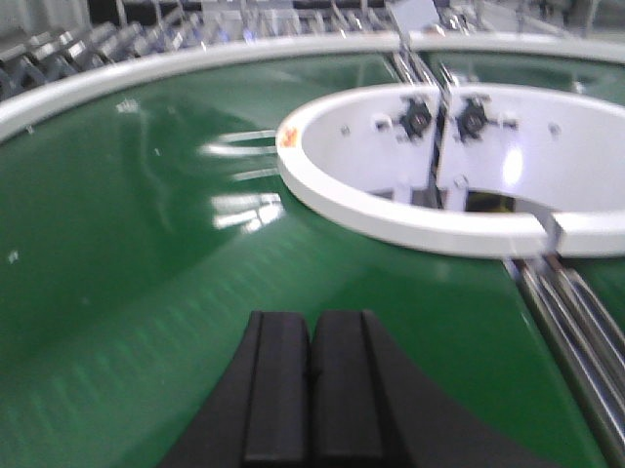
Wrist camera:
Prompt: Please tell me the depth of the point at [192, 379] as seen from the camera. No need to be exact.
Response: about 41 cm

Prompt: What distance is the point at [154, 296] from the camera at? No need to be exact.
Response: about 50 cm

Prompt: the depth at the point at [136, 418]? No need to be exact.
Response: about 38 cm

Prompt: Estimate the true distance between the point at [423, 149] and the point at [192, 379]. No need to be exact.
Response: about 75 cm

Prompt: Is the point at [423, 149] or is the point at [38, 285] the farther one from the camera?
Response: the point at [423, 149]

Prompt: Work out how far the point at [32, 264] is from the camera's viewpoint. No need to be exact.
Response: about 54 cm

Prompt: Could you work out the distance between the point at [499, 308] and the point at [154, 296]? No need to be exact.
Response: about 35 cm

Prompt: Tell me the distance from the viewpoint to the point at [499, 308]. No need to be exact.
Response: about 48 cm

